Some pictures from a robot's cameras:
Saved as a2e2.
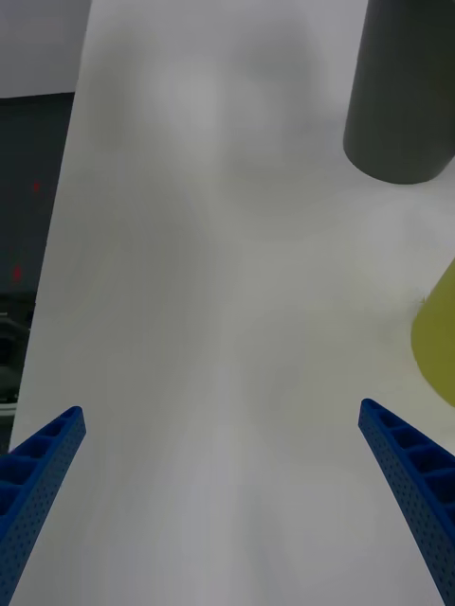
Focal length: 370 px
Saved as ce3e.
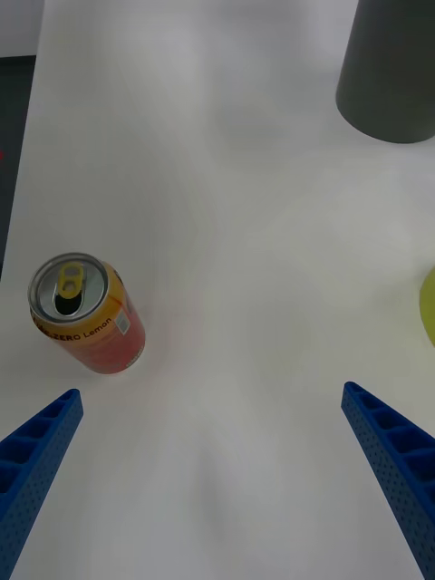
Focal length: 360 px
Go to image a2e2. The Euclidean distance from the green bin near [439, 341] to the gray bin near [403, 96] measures 28.1 cm.
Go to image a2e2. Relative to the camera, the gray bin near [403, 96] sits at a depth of 42.0 cm.
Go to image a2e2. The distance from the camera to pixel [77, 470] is 35.6 cm.
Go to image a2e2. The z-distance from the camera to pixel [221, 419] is 37.9 cm.
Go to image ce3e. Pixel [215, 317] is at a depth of 36.1 cm.
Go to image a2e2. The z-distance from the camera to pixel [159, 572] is 31.5 cm.
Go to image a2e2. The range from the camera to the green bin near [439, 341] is 36.2 cm.
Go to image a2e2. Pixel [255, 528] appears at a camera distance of 33.2 cm.
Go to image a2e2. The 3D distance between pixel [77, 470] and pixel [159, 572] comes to 11.8 cm.
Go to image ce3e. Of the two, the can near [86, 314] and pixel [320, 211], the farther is pixel [320, 211].
